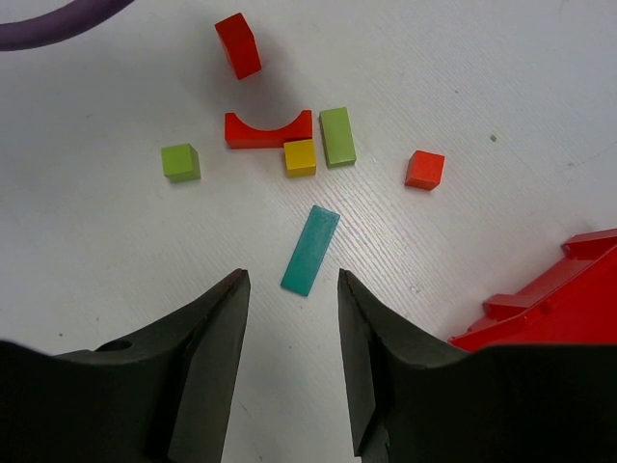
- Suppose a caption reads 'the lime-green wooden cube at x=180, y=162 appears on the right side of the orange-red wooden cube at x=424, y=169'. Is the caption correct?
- No.
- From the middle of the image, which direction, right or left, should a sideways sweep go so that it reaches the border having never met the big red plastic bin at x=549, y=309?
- Left.
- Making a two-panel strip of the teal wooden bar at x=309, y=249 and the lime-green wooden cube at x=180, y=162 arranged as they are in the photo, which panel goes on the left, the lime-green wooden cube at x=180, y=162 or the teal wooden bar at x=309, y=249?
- The lime-green wooden cube.
